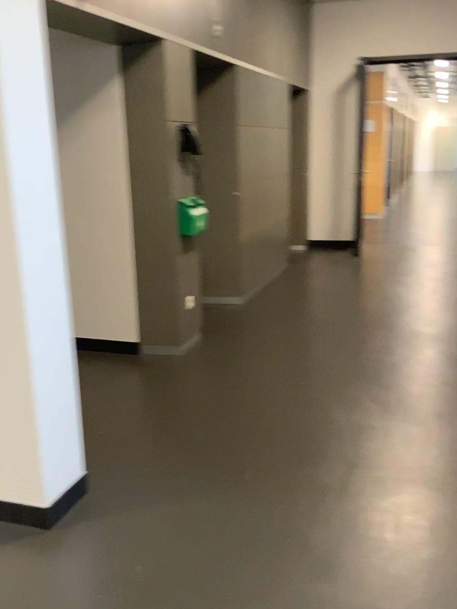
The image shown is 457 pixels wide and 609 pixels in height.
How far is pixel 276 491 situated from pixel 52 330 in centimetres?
115

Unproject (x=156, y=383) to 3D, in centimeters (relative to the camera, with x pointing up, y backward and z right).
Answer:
(-50, -418, -45)

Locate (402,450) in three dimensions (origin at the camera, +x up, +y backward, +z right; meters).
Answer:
(-0.70, -3.19, 0.83)

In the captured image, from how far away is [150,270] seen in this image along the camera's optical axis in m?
4.62

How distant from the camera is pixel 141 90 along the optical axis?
4341 mm

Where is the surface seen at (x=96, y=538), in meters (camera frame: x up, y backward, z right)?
(-0.89, -2.53, -0.50)

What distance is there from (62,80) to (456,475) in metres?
3.38

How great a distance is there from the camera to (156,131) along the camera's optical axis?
4.43m

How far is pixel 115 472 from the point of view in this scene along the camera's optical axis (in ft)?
9.98

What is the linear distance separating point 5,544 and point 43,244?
44.9 inches

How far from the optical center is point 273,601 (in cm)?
214

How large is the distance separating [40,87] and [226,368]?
7.95 feet

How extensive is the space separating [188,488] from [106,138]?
257 centimetres

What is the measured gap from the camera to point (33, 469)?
2.56 meters

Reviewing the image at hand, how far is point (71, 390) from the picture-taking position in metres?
2.82

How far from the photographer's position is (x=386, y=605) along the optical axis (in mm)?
2120

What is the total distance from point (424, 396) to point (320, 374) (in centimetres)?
69

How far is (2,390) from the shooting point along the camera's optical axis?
99.5 inches
